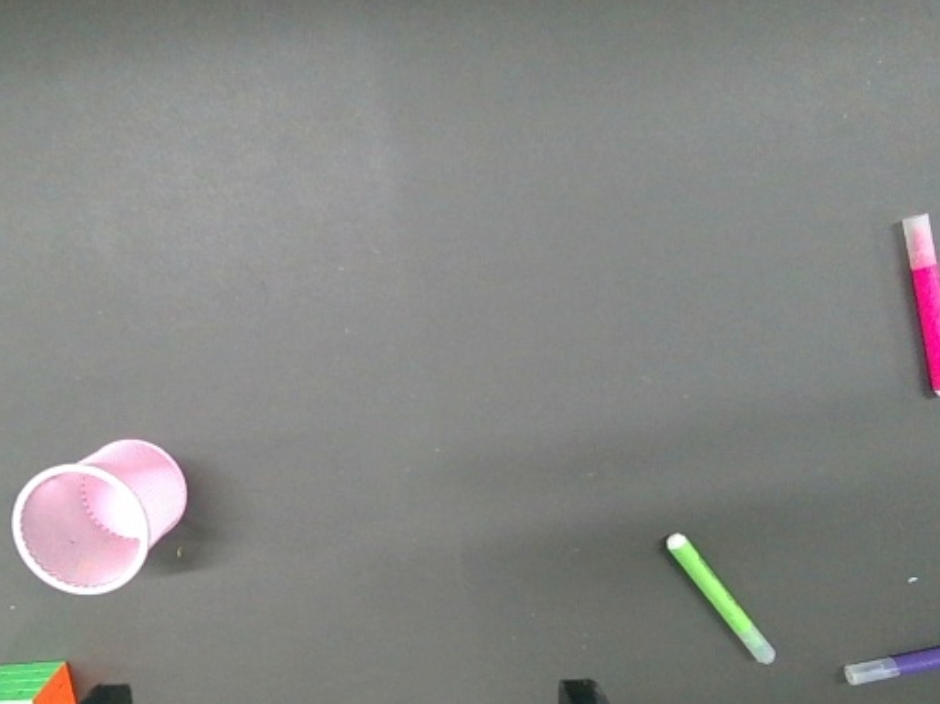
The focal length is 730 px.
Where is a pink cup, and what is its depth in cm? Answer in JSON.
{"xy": [89, 519], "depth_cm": 56.1}
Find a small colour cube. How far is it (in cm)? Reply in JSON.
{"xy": [21, 701], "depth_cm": 55.1}
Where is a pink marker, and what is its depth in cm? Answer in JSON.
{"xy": [927, 276], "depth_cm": 51.3}
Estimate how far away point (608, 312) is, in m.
0.53
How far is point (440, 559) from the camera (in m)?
0.58
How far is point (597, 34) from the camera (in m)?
0.49
